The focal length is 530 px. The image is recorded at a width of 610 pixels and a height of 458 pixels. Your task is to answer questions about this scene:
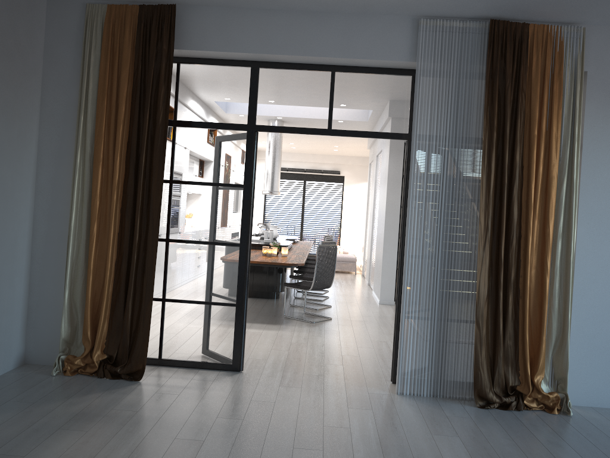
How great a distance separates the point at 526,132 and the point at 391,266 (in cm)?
474

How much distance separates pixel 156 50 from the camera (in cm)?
432

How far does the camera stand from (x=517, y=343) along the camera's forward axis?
417 centimetres

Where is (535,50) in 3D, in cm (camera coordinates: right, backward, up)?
(184, -422, 131)

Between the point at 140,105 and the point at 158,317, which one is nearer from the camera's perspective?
the point at 140,105

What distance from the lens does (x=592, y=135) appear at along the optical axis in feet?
14.0

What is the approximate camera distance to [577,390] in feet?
14.0

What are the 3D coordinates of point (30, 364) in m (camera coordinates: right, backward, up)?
(-2.31, -4.44, -1.25)

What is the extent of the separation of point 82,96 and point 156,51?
2.35 feet

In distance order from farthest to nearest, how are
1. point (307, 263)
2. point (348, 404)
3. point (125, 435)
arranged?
point (307, 263) → point (348, 404) → point (125, 435)

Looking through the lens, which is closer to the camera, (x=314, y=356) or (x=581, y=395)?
(x=581, y=395)

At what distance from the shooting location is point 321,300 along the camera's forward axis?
28.3 ft

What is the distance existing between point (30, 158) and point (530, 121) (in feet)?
13.3

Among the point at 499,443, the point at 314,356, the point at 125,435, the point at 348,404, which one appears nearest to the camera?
the point at 125,435

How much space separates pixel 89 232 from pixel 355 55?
264cm

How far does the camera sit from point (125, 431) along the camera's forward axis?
3.26 metres

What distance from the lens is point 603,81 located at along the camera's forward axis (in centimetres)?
426

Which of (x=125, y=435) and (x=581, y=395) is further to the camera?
(x=581, y=395)

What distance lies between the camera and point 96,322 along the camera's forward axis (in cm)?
433

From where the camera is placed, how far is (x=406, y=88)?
4.54m

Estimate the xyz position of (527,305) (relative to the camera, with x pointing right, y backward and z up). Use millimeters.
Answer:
(1734, -4115, -700)

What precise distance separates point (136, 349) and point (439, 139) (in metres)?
2.95

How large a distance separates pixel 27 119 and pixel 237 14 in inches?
75.2
